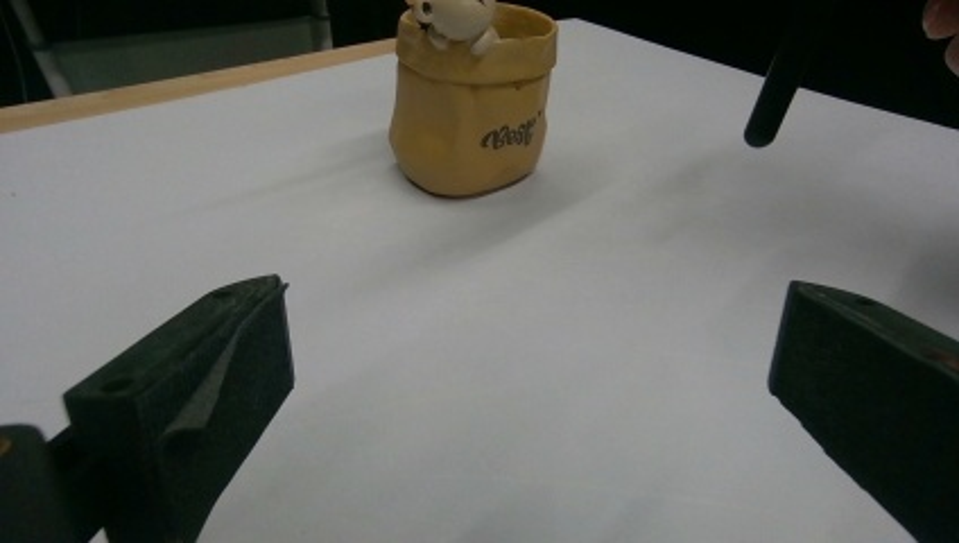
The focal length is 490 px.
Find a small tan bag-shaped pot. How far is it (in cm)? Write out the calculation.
Position in the image: (467, 130)
Endpoints: (397, 93), (546, 105)
Size in pixels = √((546 − 397)² + (105 − 93)²) = 149 px
True size ≈ 7.5 cm
Distance = focal length × true size ÷ size in pixels = 490 × 7.5 ÷ 149 = 24.7 cm
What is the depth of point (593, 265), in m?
0.224
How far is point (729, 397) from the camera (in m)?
0.174
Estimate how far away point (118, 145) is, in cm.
27.3
